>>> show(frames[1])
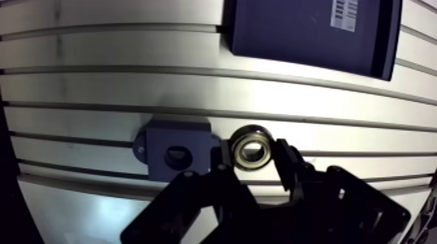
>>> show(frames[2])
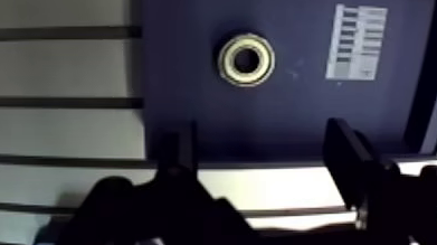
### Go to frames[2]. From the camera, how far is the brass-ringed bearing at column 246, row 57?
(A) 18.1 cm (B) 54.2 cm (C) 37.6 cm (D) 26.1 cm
D

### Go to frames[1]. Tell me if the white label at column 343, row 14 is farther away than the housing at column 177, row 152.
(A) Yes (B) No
B

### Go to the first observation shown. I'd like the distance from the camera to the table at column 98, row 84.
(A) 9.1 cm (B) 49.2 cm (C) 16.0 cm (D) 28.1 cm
D

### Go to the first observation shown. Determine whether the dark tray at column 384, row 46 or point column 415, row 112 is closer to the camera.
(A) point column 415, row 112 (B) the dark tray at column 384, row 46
B

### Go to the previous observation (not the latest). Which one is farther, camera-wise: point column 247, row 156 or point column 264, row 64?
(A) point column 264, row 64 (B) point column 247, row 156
A

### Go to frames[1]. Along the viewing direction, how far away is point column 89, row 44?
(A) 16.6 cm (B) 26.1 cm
B

